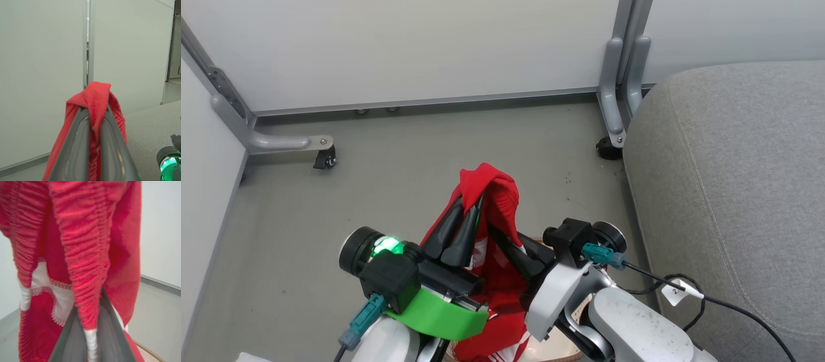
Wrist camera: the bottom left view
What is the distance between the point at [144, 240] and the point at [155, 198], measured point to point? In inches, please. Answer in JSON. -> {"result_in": 8.7}
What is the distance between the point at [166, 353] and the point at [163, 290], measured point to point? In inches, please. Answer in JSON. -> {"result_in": 17.6}
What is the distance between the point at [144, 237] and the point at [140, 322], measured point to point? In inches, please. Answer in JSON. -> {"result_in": 19.6}
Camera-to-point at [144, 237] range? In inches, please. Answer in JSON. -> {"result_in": 29.6}
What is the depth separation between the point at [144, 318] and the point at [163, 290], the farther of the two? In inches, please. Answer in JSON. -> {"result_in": 6.6}
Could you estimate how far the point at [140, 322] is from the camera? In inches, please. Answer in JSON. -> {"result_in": 26.2}
